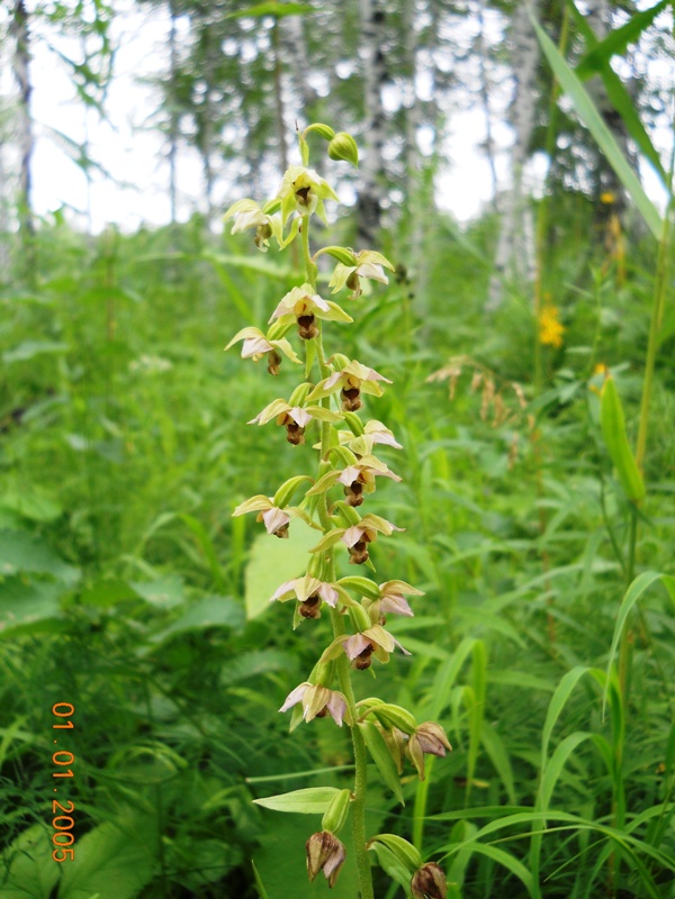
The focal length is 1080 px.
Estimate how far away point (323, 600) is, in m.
0.307
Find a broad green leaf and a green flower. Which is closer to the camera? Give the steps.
Broad green leaf: at (599, 130), depth ≈ 38.4 cm
Green flower: at (307, 310), depth ≈ 31.2 cm
Depths: 31.2 < 38.4
Closer: green flower
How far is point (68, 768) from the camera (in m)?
0.384
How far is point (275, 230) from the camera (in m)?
0.328
